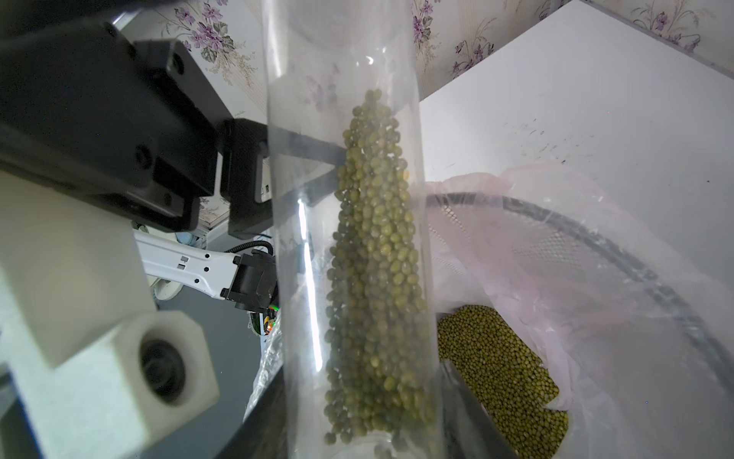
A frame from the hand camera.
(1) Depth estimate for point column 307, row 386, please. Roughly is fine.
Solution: 71 mm
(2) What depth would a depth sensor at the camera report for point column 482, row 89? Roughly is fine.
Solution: 528 mm
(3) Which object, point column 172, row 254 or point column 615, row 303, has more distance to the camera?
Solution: Point column 172, row 254
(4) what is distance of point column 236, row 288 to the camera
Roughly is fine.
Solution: 389 mm
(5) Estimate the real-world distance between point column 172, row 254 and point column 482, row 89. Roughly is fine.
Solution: 618 mm
